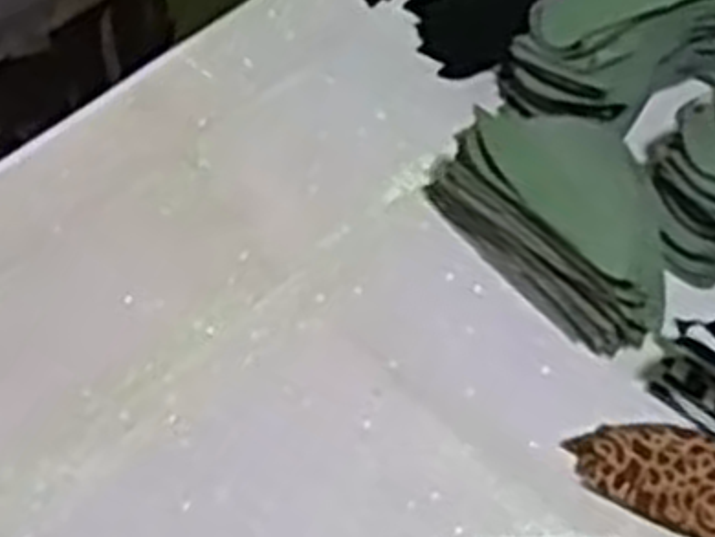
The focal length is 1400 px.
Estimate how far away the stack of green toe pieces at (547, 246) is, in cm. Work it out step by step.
Opposite edges: (463, 129), (663, 329)
True span ≈ 13.4 cm
Span in the image = √((663 − 463)² + (329 − 129)²) = 283 px
Depth = focal length × true span ÷ span in the image = 1400 × 13.4 ÷ 283 = 66.3 cm
